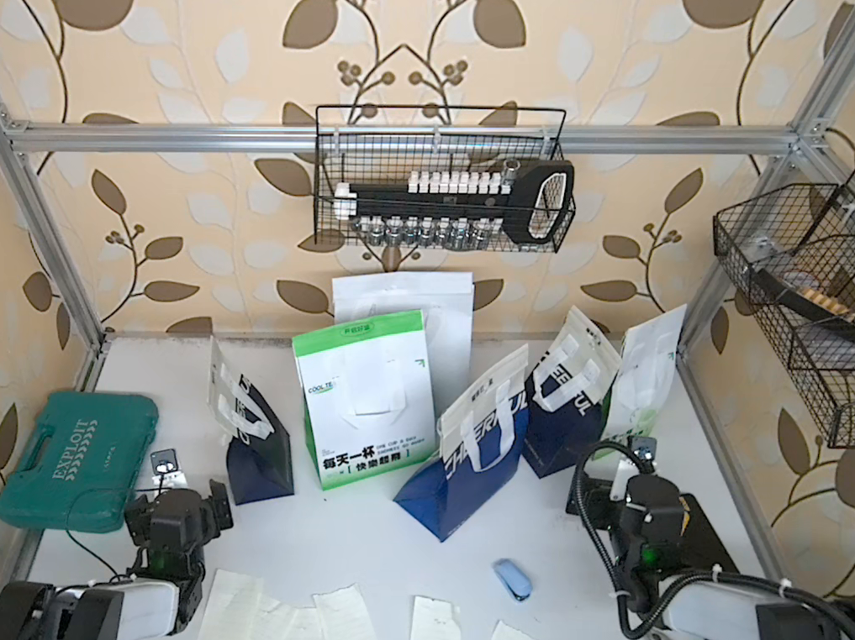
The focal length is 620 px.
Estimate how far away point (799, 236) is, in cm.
88.4
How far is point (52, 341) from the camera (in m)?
1.146
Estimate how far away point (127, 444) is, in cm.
100.9
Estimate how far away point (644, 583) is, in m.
0.688
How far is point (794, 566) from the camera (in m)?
0.962
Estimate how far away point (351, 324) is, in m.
0.890
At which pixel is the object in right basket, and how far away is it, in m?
(804, 294), 0.760 m
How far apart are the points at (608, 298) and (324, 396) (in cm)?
63.3
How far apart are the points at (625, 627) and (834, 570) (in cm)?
44.3
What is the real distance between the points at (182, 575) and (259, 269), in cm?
61.4
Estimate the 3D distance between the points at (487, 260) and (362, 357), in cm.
37.6
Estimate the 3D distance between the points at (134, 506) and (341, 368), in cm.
34.7
